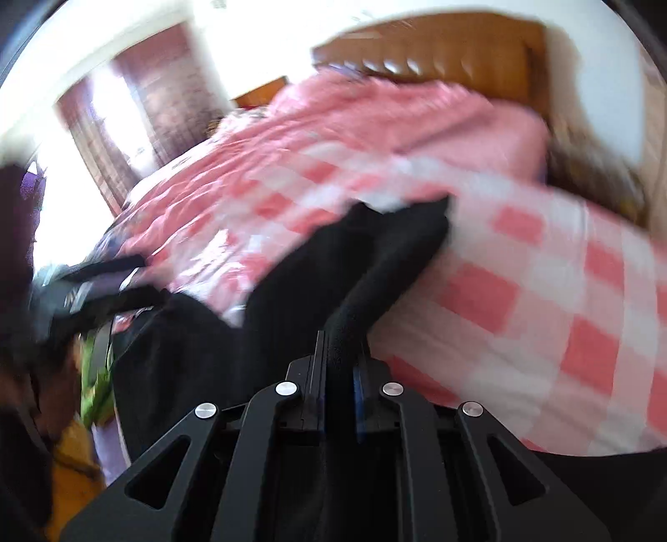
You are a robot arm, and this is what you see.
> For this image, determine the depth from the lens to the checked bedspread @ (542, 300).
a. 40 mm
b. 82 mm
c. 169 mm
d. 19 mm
c. 169 mm
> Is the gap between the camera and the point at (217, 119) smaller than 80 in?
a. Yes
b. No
b. No
